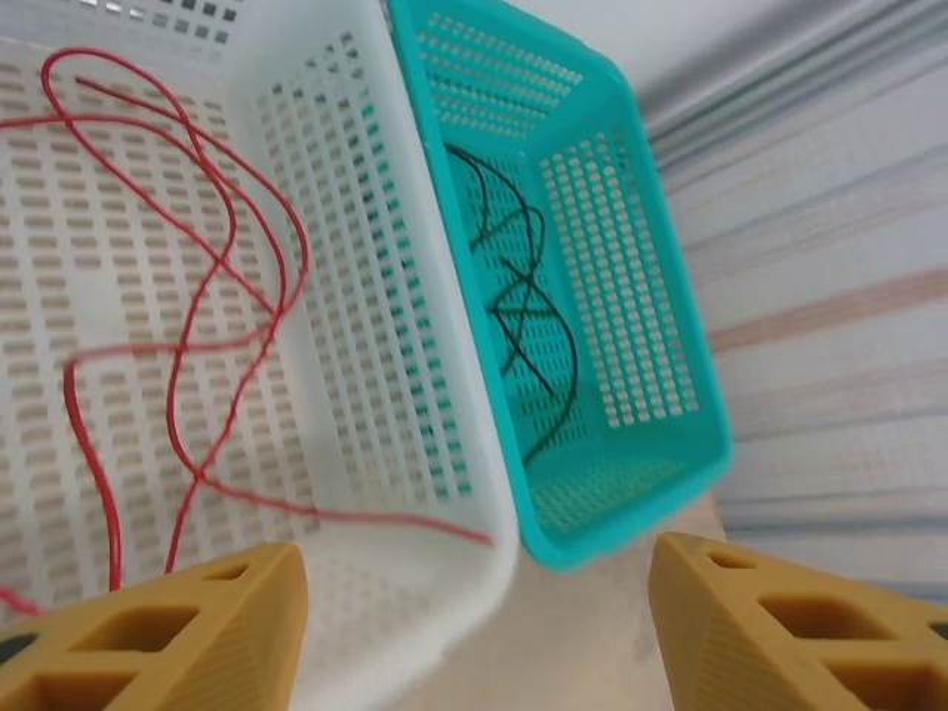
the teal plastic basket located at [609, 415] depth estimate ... 20.0 inches.
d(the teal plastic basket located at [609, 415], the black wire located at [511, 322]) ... 4.9 inches.
